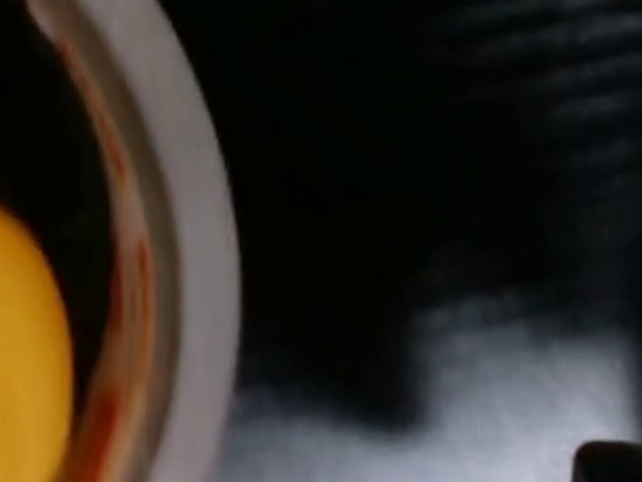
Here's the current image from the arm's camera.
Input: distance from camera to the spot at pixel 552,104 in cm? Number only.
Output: 14.4
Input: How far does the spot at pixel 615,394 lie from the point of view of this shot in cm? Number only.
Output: 15.2
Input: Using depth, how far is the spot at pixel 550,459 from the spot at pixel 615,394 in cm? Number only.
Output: 1.1
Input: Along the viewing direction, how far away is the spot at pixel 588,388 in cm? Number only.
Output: 15.1
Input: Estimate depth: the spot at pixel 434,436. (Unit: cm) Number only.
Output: 14.6
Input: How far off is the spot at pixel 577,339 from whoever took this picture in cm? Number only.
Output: 14.9
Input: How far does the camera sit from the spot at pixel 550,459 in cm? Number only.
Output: 15.2
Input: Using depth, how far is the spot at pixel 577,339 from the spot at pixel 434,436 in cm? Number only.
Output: 2.1
